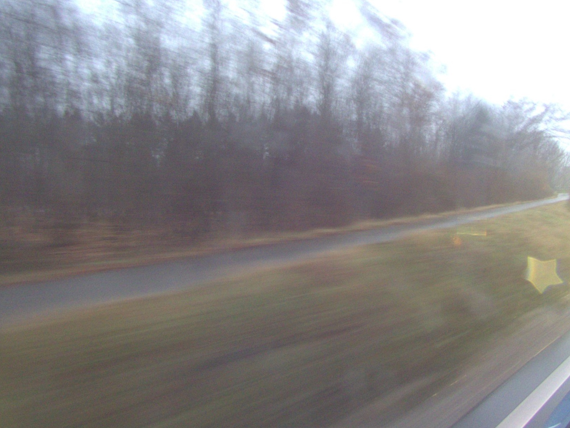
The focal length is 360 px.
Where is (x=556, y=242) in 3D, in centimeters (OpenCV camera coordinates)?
(924, 94, 1173)

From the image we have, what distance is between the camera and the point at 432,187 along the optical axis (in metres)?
18.1

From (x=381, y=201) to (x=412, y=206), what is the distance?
1.52m

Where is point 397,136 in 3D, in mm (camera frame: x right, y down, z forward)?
(6427, -4273, 19995)

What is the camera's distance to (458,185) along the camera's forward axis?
71.0ft

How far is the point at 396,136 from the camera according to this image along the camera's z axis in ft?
62.3

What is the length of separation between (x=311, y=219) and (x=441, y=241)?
12.8 ft

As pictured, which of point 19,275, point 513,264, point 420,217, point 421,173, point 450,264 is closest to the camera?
point 19,275

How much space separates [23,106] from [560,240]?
54.0ft

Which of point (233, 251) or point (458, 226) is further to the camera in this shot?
point (458, 226)

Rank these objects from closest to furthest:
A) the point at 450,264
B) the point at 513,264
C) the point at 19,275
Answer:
the point at 19,275
the point at 450,264
the point at 513,264

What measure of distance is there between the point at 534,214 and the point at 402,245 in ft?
43.1

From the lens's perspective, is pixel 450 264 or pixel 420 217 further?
pixel 420 217

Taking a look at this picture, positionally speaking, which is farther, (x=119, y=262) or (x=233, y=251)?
(x=233, y=251)

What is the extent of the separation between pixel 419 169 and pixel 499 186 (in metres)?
16.6

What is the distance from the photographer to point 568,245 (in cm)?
1214

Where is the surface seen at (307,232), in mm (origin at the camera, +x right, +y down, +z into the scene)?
(606, 462, 9271)

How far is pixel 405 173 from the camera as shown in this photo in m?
15.8

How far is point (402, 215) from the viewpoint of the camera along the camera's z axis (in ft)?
50.8

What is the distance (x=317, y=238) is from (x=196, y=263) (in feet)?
13.3

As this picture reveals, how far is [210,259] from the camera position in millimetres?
6652

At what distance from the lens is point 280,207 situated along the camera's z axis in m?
9.61

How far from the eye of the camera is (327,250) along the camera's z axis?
585cm
